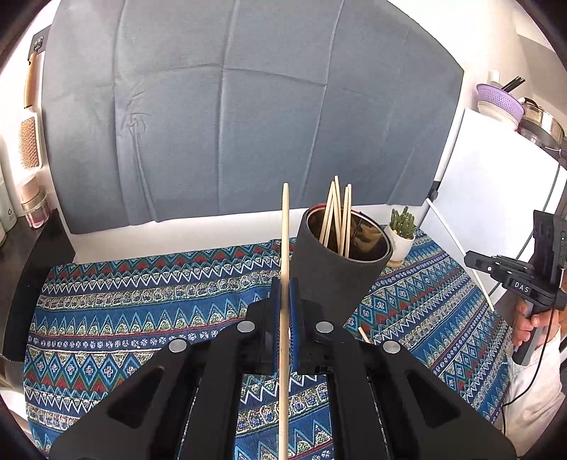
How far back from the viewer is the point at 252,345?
73mm

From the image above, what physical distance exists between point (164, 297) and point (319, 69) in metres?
0.493

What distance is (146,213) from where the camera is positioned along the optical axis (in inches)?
15.62

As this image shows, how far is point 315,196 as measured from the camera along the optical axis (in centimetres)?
53.9

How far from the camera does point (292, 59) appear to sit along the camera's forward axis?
31.2cm

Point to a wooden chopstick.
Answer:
(284, 241)

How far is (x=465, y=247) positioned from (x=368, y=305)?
65.9 centimetres

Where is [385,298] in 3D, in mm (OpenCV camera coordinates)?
(191, 125, 357)

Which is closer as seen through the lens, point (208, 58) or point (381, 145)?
point (208, 58)

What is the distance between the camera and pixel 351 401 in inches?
1.69

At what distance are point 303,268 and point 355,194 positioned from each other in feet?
1.424

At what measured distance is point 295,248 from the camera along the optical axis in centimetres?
23.9

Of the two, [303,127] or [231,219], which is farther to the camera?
[231,219]

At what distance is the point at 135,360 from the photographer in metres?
0.197

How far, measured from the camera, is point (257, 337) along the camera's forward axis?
0.250 ft

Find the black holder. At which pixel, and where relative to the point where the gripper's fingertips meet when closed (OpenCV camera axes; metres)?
[330,283], offset (0.048, 0.018, 0.078)

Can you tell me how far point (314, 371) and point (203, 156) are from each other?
0.396m

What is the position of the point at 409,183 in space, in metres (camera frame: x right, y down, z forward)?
(0.443, -0.163, 0.657)

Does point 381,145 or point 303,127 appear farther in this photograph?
point 381,145
